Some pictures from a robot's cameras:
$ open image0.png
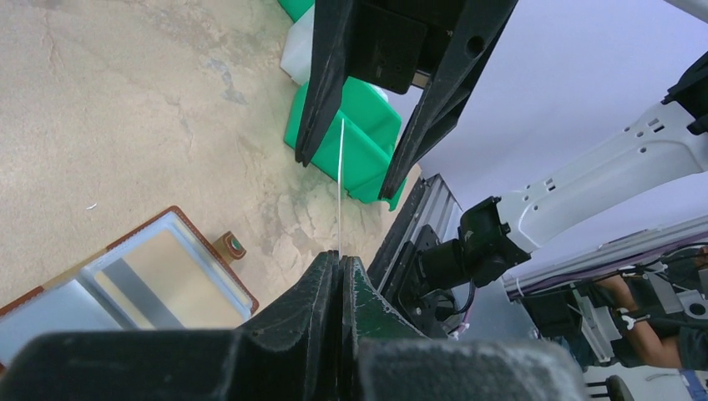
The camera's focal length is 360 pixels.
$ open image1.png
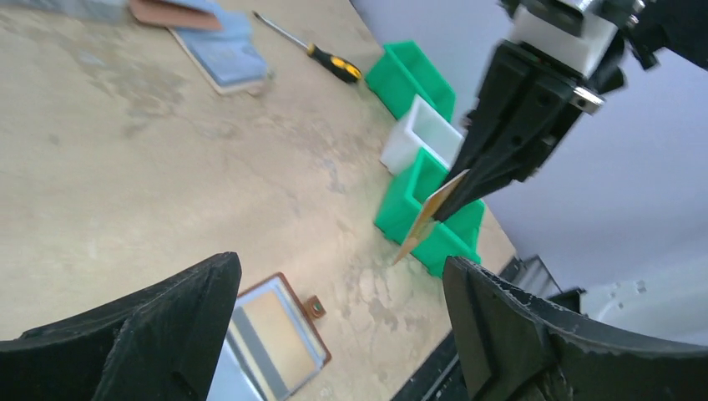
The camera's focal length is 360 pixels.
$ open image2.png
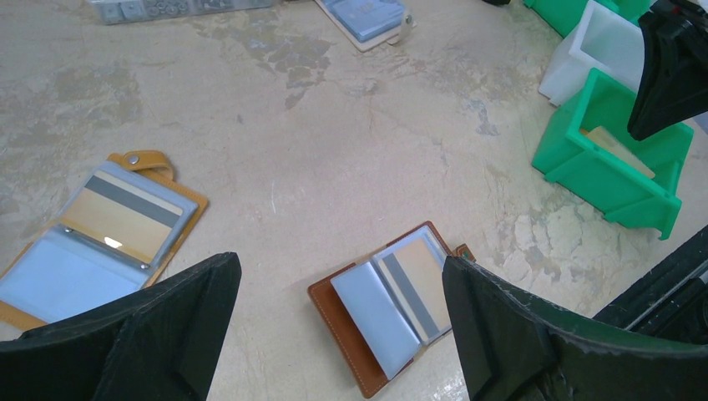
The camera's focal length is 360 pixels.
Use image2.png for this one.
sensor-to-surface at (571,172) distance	0.42m
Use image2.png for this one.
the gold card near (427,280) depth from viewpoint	0.35m
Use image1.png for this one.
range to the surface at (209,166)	0.39m
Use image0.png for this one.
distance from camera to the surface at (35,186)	0.21m
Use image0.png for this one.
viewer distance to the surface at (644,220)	0.66m
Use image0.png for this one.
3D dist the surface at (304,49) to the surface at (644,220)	0.68m
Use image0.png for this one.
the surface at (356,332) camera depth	0.07m
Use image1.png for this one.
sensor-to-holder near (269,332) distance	0.33m
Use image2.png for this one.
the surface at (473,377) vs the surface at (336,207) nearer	The surface at (473,377)
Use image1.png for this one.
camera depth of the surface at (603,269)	0.68m
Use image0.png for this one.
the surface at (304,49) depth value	0.46m
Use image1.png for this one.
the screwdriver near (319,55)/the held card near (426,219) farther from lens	The screwdriver
